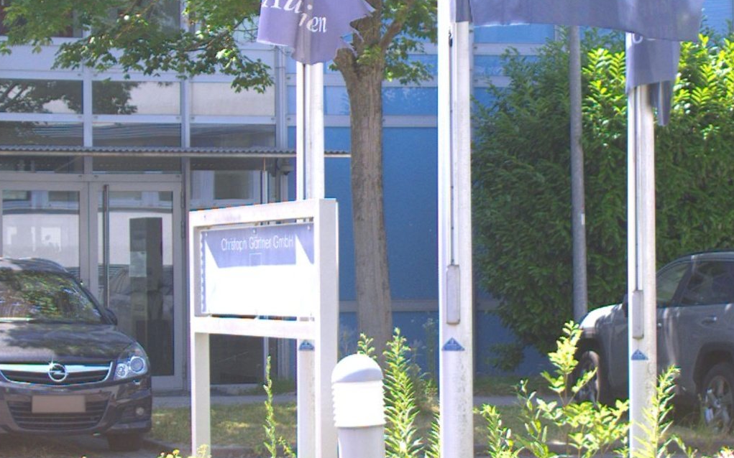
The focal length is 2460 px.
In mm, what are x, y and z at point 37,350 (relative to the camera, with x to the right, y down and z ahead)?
(-2415, 887, 17995)

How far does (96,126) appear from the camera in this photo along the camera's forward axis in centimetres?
3329

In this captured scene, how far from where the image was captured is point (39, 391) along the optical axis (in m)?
17.7

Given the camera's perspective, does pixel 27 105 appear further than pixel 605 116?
Yes

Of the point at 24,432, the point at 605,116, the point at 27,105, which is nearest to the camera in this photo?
the point at 24,432

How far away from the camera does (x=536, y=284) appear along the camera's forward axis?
26930 mm

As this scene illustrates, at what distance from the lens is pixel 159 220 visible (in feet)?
111

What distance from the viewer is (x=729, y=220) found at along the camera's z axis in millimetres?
26549

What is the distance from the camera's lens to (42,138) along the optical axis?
33258mm

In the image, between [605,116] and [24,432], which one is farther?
[605,116]

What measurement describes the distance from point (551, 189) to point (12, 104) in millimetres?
6388

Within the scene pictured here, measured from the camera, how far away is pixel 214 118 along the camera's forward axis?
29.3 metres

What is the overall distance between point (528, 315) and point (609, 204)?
1849 mm

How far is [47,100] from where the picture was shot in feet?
100

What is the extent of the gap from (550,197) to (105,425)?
32.2 ft

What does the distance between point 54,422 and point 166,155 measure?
32.3 ft

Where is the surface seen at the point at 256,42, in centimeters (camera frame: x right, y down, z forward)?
(-107, -180, 2396)

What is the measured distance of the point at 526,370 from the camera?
27554mm

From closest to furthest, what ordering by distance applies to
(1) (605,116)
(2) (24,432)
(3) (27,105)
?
(2) (24,432) → (1) (605,116) → (3) (27,105)

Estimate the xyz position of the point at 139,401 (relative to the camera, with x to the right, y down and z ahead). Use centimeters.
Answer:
(-167, 125, 1794)

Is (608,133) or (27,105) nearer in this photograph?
(608,133)

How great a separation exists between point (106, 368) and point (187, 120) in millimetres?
11608

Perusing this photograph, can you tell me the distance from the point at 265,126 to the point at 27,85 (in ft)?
10.2
